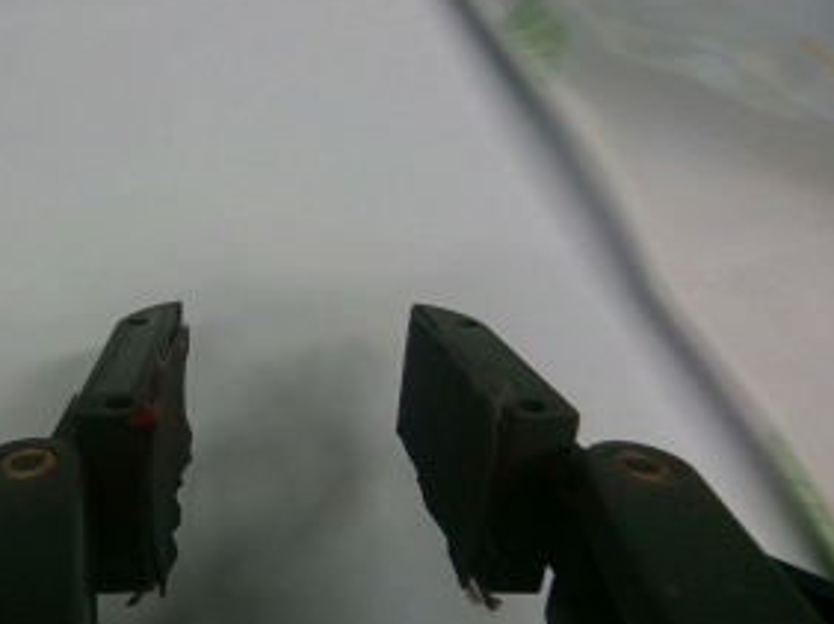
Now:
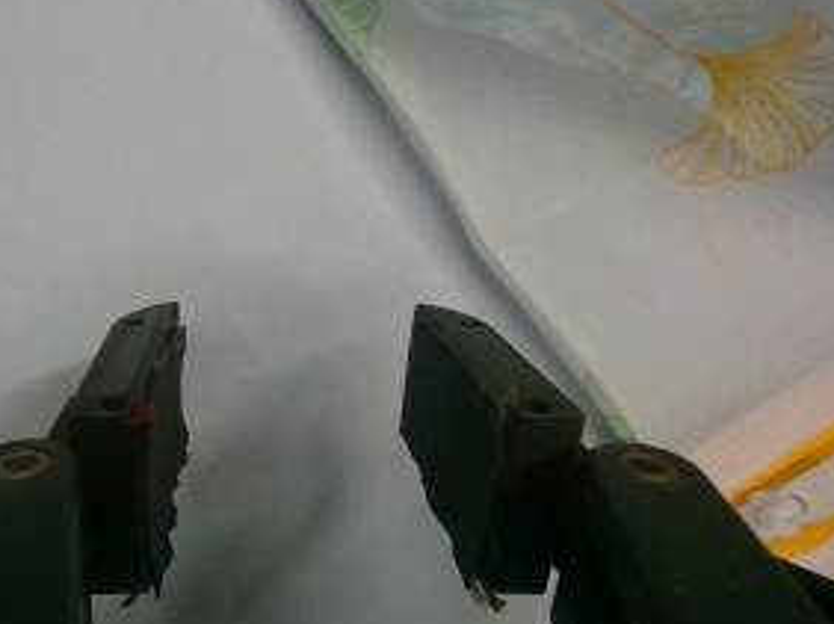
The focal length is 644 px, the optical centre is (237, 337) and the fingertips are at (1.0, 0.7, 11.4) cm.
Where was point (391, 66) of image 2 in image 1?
[575, 95]
